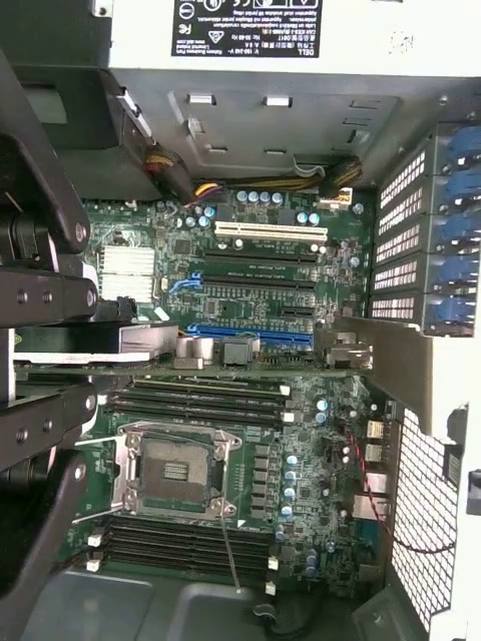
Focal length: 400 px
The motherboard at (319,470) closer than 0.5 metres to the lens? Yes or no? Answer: yes
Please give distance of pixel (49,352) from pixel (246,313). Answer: 0.209 metres
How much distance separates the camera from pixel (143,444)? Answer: 0.321 metres
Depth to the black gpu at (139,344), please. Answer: 0.129 metres
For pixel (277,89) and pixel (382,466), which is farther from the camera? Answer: pixel (382,466)
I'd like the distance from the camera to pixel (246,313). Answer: 0.316 metres
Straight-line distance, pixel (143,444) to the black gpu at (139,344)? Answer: 0.218 metres
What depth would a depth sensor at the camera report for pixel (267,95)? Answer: 0.189 metres
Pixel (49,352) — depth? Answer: 0.117 metres
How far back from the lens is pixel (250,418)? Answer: 0.314 metres
